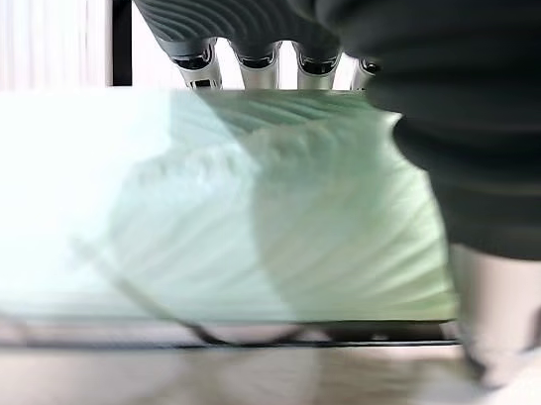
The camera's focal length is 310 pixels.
How far would I have to move to get from pixel (436, 372) to pixel (204, 131) in a straight line, in mm? Return JSON. Answer: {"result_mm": 97}
Say how far pixel (235, 357) is from pixel (221, 311). Use mm. Return JSON. Answer: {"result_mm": 15}
Who's closer to the camera, pixel (525, 159) or pixel (235, 357)? Return JSON. Answer: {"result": "pixel (525, 159)"}
what depth is pixel (196, 177) at
Use mm. Return JSON. Answer: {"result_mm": 93}
Q: distance between pixel (525, 159) and pixel (285, 261), in mm? Return JSON. Answer: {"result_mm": 61}
depth of pixel (436, 372)
Use mm. Return JSON. Answer: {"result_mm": 86}
Depth reading at pixel (204, 131), in mm? Return JSON. Answer: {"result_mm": 95}
What's the range from the camera to pixel (221, 311), in mm? Return JSON. Answer: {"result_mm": 90}
